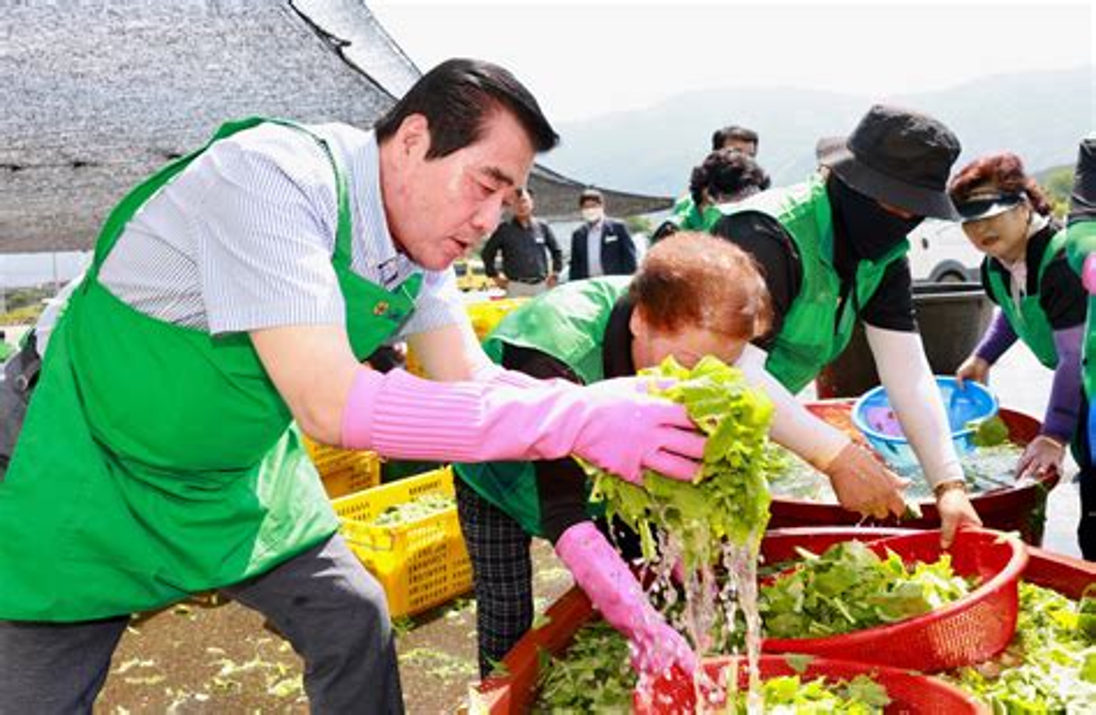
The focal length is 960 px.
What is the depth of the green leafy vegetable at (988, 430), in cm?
333.2
